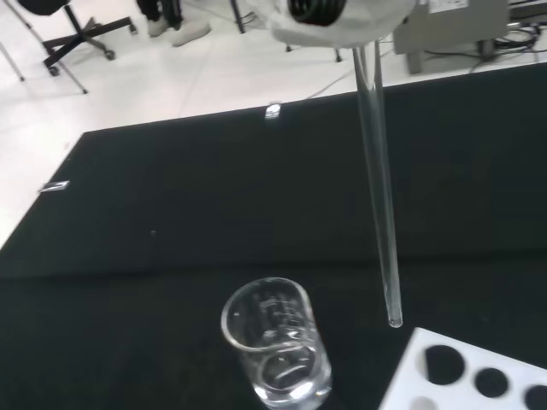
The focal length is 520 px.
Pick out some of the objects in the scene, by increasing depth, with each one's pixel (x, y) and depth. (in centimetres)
white rack with holes: [435, 371]; 33.7 cm
clear glass beaker: [270, 323]; 44.4 cm
gray metal box: [480, 20]; 214.9 cm

